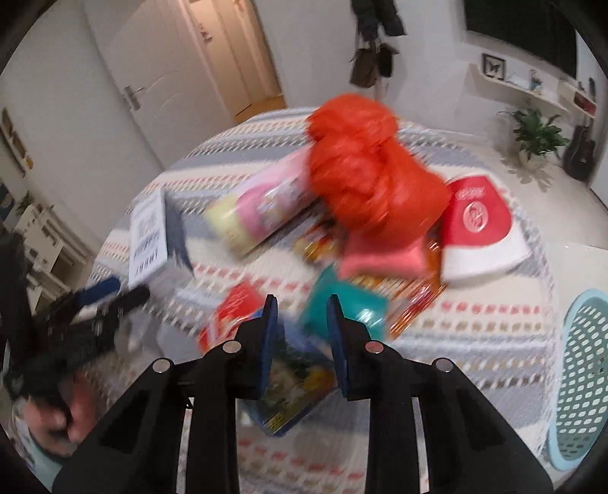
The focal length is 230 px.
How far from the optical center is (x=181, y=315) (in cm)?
17.3

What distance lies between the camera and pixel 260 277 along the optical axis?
0.590 feet

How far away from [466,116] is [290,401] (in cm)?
196.5

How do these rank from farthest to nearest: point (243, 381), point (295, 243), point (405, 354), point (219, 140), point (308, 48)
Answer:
point (308, 48) → point (219, 140) → point (295, 243) → point (405, 354) → point (243, 381)

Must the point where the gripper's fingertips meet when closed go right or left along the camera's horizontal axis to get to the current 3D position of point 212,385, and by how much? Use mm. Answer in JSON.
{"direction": "left", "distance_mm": 28}

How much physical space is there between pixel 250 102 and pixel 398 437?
3596mm

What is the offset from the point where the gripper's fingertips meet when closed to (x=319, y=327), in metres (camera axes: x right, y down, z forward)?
(0.008, 0.011, 0.005)

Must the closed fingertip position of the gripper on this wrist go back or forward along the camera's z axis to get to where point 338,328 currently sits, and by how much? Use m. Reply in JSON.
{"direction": "back", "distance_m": 0.038}

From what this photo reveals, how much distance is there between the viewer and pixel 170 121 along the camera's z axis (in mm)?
1393

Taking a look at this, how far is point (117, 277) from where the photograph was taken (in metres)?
0.220

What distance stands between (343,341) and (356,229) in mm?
67

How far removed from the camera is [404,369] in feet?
0.207

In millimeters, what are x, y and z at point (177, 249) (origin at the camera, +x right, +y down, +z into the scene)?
(-115, 1, 192)

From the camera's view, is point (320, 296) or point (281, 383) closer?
point (281, 383)

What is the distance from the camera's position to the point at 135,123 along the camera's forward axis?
1.104 metres

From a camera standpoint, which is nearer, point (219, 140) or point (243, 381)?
point (243, 381)

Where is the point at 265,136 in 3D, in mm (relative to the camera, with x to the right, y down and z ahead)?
(-55, -159, 305)

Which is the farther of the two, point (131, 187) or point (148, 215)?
point (131, 187)

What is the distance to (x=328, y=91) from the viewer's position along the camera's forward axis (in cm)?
144.5

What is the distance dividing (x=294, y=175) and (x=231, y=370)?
15.0cm

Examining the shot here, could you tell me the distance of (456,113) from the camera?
1.240m

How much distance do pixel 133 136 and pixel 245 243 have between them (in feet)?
5.293

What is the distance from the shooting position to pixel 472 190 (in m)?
0.133

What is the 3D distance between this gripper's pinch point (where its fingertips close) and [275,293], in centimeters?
4.6

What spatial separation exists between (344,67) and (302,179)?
163.1 centimetres

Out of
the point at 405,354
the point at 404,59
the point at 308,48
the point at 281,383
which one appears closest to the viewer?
the point at 281,383

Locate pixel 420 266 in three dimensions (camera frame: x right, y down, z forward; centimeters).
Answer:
(7.5, 1.2, 13.7)
